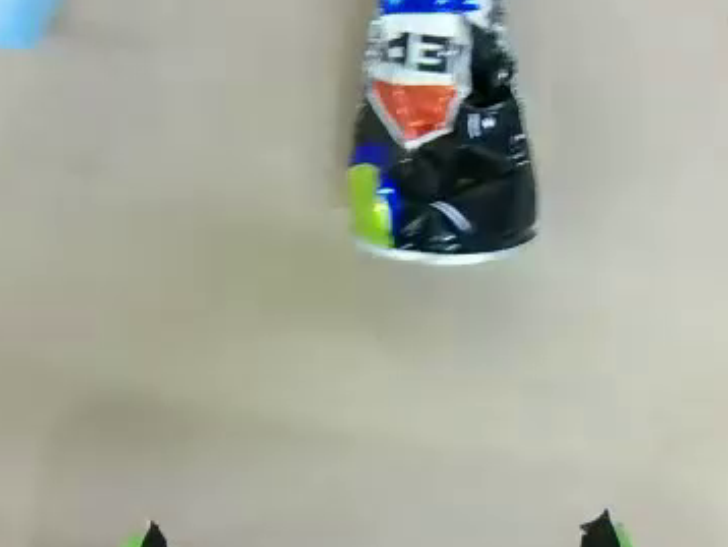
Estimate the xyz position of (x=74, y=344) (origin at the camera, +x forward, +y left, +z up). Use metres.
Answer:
(0.218, 0.091, -0.021)

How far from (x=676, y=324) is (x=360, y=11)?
6.20 inches

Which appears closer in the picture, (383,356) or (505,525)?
(383,356)

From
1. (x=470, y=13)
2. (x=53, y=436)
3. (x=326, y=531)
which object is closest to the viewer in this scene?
(x=470, y=13)

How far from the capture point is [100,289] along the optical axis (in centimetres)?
21.4

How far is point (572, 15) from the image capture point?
8.45 inches

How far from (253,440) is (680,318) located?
0.160 m

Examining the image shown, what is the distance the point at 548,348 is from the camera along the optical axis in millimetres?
249

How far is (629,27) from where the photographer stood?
0.718ft

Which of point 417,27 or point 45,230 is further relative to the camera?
point 45,230

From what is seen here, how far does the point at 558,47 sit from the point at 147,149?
0.127 m

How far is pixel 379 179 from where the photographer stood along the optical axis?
179 mm

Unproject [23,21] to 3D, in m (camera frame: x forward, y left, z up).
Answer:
(0.155, 0.079, 0.062)

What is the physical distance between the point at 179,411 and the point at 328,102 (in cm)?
10.9

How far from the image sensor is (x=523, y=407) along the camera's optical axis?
25.5 centimetres

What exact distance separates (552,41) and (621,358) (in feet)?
0.378

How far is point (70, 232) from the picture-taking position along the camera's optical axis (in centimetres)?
20.8

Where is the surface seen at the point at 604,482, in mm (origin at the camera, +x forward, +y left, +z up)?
(274, -97, -81)

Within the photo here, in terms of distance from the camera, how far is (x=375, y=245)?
7.29 inches

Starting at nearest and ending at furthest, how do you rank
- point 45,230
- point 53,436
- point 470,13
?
1. point 470,13
2. point 45,230
3. point 53,436

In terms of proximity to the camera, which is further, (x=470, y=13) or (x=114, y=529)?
(x=114, y=529)

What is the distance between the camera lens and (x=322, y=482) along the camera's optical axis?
0.250 metres

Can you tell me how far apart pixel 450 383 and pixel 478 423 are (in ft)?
0.068
